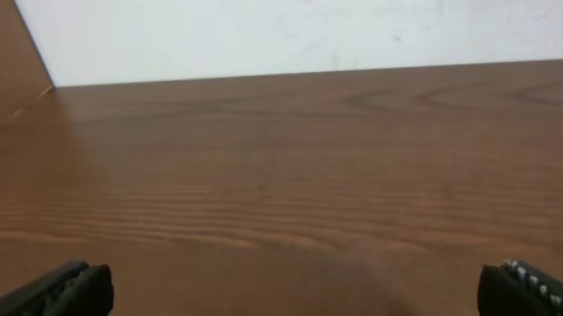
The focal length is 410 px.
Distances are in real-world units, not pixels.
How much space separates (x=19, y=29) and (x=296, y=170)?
0.536 m

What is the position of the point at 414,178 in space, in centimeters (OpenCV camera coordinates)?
(12.5, 2.0, 38.4)

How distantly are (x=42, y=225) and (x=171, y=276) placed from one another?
16.7 centimetres

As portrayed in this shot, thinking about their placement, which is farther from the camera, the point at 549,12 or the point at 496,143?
the point at 549,12

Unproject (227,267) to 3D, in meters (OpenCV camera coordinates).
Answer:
(-0.042, 0.086, 0.330)

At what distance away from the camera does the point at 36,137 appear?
1.884 ft

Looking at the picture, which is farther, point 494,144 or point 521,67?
point 521,67

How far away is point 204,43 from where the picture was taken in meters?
0.628

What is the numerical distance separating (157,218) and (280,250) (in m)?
0.130

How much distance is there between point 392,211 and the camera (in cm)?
35.2

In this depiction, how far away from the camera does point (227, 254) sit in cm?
34.2

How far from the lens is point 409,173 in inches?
15.37

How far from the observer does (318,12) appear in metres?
0.569

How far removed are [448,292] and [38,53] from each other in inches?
28.08

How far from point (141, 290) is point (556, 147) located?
1.307ft

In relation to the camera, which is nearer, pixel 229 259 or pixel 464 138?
pixel 229 259

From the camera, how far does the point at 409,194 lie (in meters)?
0.368

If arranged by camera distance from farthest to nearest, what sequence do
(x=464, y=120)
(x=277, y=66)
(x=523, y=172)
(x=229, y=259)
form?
(x=277, y=66) > (x=464, y=120) > (x=523, y=172) > (x=229, y=259)

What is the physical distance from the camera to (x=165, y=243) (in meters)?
0.364

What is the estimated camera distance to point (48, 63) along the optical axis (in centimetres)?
70.2

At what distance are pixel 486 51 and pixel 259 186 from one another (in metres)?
0.383

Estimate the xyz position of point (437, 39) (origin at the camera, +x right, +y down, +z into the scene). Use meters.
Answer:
(0.218, -0.165, 0.558)

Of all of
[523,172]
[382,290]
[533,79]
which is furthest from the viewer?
[533,79]
